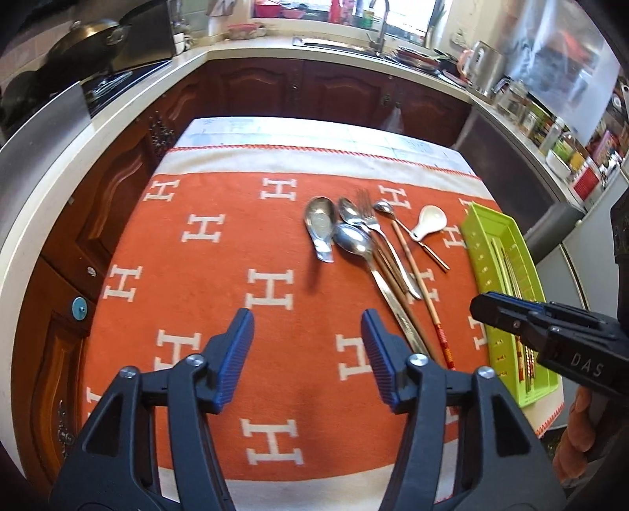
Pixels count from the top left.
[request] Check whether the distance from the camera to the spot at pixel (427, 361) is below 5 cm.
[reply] no
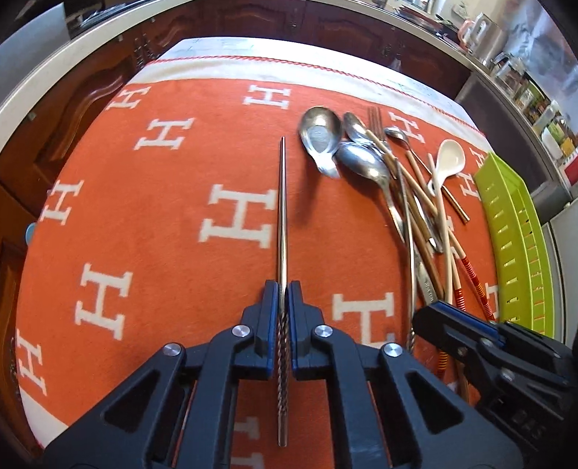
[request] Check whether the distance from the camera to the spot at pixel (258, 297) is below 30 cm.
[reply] yes
